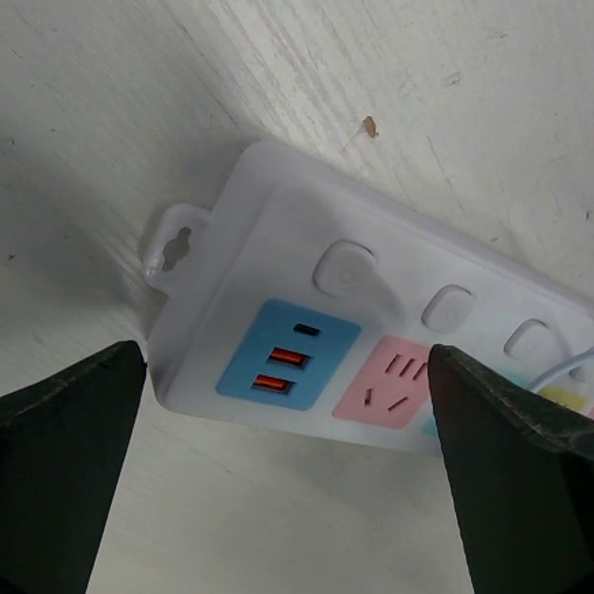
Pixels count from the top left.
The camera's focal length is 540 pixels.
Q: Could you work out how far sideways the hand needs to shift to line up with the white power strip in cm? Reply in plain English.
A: About 0.9 centimetres to the right.
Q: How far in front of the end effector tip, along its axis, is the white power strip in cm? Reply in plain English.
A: Roughly 1.1 centimetres.
